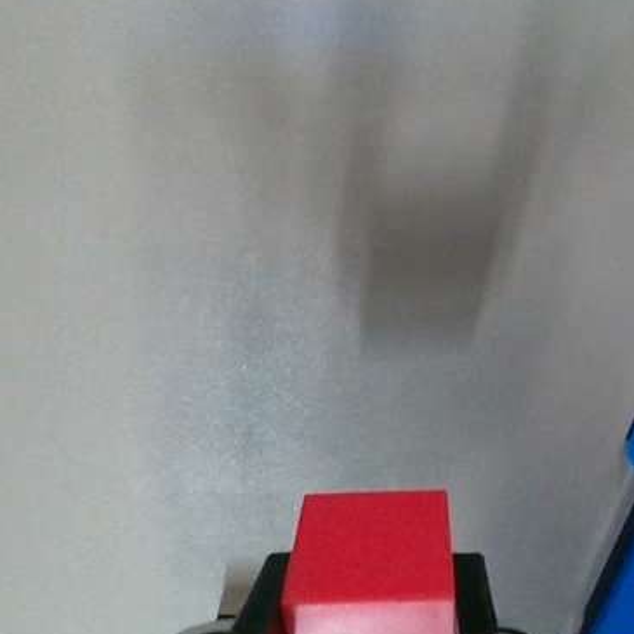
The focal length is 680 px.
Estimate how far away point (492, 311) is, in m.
0.216
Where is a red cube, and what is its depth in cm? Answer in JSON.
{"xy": [370, 614], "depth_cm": 13.1}
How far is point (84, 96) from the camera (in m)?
0.176
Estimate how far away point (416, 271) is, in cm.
20.7
